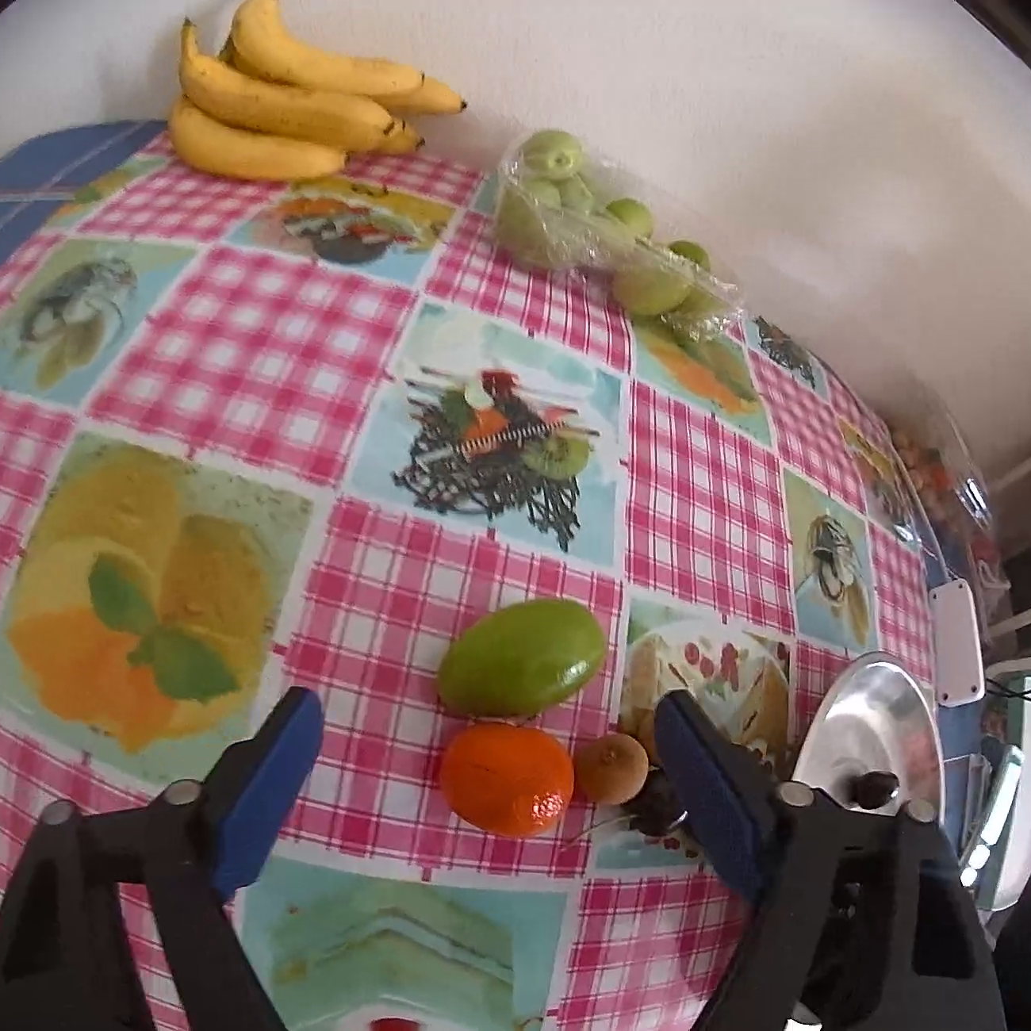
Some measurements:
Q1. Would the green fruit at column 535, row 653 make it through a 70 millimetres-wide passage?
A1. Yes

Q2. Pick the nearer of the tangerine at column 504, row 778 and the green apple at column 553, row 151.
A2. That's the tangerine.

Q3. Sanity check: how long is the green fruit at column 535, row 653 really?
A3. It's 57 millimetres long.

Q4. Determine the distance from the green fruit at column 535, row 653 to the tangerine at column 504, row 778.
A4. 40 millimetres or so.

